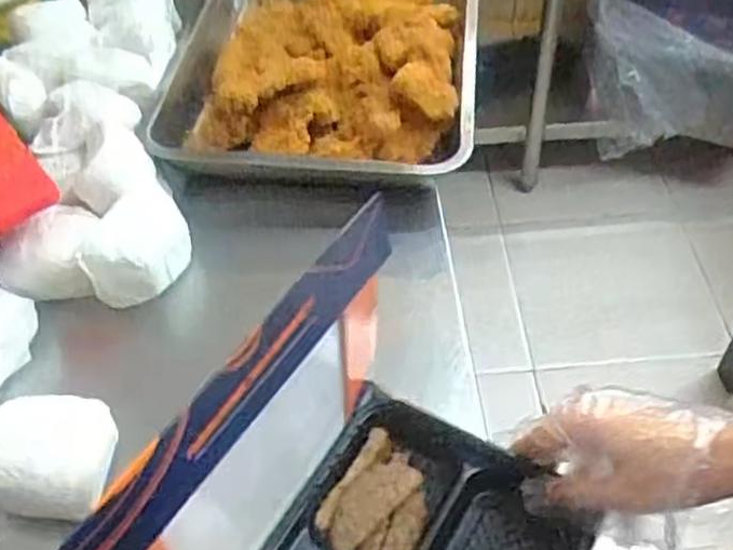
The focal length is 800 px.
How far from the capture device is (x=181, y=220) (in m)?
0.647

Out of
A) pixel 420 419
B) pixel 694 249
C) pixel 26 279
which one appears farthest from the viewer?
pixel 694 249

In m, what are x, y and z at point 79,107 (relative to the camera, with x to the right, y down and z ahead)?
(-0.238, -0.138, 0.683)

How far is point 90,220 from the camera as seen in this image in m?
0.628

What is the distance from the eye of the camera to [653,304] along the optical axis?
1.777 meters

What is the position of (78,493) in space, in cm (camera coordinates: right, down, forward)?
(-17.9, 13.5, 50.0)

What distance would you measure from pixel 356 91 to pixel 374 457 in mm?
359

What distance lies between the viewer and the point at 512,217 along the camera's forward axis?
5.768ft

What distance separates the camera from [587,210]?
1752 millimetres

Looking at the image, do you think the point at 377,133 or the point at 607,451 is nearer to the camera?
the point at 607,451

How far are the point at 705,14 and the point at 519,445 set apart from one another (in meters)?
1.337

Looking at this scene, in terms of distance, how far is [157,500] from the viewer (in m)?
0.319

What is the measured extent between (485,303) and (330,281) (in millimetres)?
1455

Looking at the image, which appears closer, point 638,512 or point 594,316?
point 638,512

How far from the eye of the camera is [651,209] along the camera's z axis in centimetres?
173.0

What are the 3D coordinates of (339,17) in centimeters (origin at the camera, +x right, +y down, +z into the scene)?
(-2.6, -24.8, 79.0)

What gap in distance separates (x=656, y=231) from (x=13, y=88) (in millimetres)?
1398

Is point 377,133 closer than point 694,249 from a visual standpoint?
Yes

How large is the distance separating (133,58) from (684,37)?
1.191m

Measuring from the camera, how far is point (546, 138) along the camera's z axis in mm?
1712

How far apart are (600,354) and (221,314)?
136.9cm

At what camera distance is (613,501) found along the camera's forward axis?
0.433 meters

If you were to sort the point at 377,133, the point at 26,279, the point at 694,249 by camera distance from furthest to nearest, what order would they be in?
1. the point at 694,249
2. the point at 377,133
3. the point at 26,279
